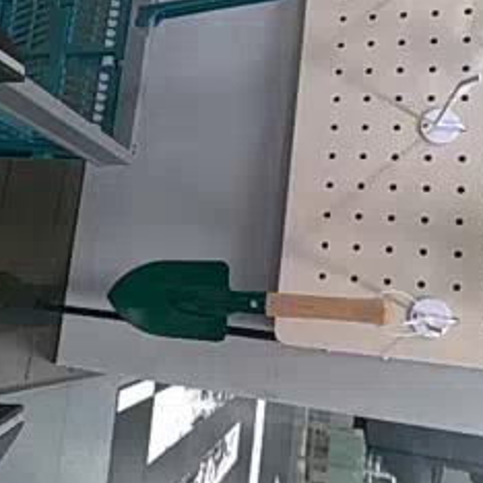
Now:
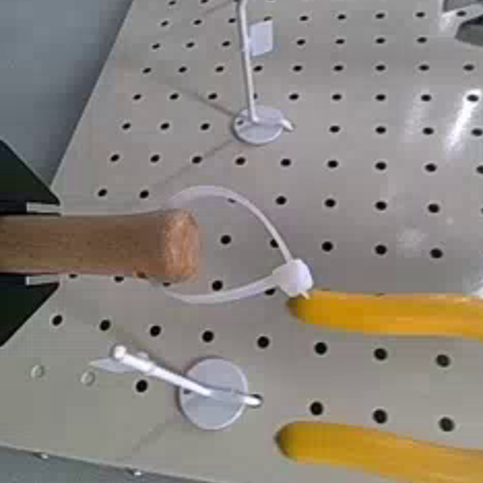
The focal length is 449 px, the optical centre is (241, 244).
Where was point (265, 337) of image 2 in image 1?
[458, 284]
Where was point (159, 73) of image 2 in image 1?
[350, 74]
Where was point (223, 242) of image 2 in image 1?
[423, 222]
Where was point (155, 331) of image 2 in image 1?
[387, 281]
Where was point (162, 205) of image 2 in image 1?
[375, 194]
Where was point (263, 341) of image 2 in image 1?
[456, 287]
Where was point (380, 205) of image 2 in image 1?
out of view
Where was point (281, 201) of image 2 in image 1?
[461, 190]
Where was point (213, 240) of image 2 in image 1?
[416, 221]
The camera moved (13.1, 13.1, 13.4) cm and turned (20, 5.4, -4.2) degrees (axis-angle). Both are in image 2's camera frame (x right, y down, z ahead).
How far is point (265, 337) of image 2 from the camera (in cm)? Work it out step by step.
In image 1: (458, 284)
Lens distortion: small
Corrected for the turn = (458, 284) rotated by (-20, -5.4, 4.2) degrees = (417, 465)
Shift in x = 417 − 265 = 152 px
Pixels from centre = 417 − 241 = 176 px
Depth = (focal length × move right − pixels from centre × move ahead) ÷ shift = (449 × 13.1 − 176 × 13.4) ÷ 152 = (5881.9 − 2358.4) ÷ 152 = 3523.5 ÷ 152 = 23.2 cm
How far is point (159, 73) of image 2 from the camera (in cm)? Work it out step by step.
In image 1: (350, 74)
Lens distortion: small
Corrected for the turn = (350, 74) rotated by (-20, -5.4, 4.2) degrees = (306, 246)
Shift in y = 246 − 73 = 173 px
Pixels from centre = 246 − 244 = 2 px
Depth = (focal length × move down − pixels from centre × move ahead) ÷ shift = (449 × 13.1 − 2 × 13.4) ÷ 173 = (5881.9 − 26.8) ÷ 173 = 5855.1 ÷ 173 = 33.8 cm
